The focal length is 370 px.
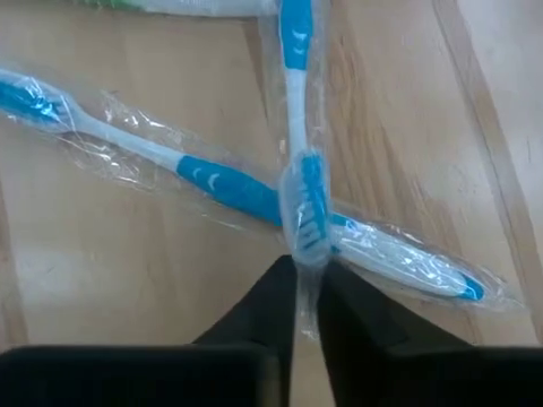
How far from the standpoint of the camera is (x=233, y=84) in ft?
0.436

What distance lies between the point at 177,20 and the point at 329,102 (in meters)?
0.063

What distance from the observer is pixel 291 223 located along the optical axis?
0.354ft

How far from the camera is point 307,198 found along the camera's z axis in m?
0.105

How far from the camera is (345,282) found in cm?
8.4

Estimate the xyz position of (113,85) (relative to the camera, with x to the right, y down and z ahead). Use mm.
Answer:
(-52, -39, 122)

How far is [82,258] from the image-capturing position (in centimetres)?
11.1

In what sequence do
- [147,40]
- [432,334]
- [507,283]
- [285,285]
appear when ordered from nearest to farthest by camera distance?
[432,334] < [285,285] < [147,40] < [507,283]

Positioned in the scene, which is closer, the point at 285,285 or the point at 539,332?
the point at 285,285

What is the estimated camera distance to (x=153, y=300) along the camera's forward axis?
0.374 feet

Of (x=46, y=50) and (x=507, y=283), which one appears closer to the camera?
(x=46, y=50)

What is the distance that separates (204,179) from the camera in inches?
4.70

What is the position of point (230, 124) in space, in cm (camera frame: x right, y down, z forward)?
(-1.5, -2.8, 13.0)

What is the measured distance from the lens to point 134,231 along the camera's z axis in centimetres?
11.6

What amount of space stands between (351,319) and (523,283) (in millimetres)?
120

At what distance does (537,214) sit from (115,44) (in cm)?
18.3

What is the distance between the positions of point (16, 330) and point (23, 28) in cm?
9.4

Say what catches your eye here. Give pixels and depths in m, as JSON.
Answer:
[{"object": "blue brush", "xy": [300, 170], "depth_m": 0.107}]
